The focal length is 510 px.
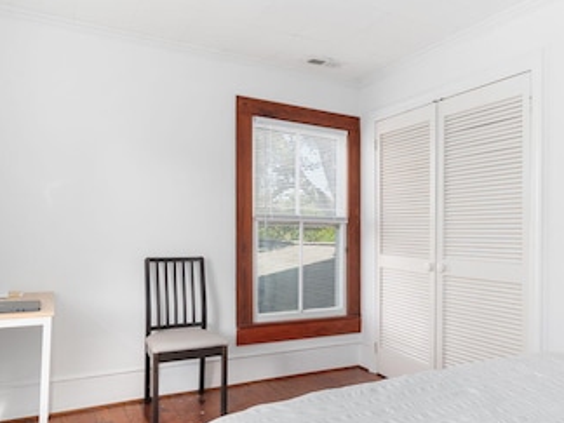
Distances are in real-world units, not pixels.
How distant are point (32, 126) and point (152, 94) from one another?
2.48 ft

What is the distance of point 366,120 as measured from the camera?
14.6 ft

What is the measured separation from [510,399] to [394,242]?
2668mm

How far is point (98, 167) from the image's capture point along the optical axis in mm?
3758

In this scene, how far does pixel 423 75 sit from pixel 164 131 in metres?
1.92

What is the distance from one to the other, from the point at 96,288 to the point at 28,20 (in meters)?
1.73

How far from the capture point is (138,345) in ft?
12.5

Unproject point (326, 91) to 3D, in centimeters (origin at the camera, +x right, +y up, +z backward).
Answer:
(41, 102, -442)

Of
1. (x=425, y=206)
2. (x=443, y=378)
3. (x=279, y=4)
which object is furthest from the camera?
(x=425, y=206)

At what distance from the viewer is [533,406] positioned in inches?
52.3

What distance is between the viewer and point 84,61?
3.73 m

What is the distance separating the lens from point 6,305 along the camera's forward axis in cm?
291

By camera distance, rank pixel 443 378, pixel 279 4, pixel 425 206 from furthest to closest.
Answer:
1. pixel 425 206
2. pixel 279 4
3. pixel 443 378

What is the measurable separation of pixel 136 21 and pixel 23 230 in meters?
1.50

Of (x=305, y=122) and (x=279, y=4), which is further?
(x=305, y=122)

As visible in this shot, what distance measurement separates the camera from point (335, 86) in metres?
4.45

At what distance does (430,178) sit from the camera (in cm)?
362

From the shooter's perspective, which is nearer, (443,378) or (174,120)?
(443,378)

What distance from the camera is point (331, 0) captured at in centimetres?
300

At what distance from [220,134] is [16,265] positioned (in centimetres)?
156

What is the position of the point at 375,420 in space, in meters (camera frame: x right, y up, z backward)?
(0.25, -0.55, -1.31)

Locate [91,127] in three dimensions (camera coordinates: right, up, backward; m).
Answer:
(-1.21, 0.54, -3.75)

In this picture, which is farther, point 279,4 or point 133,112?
point 133,112
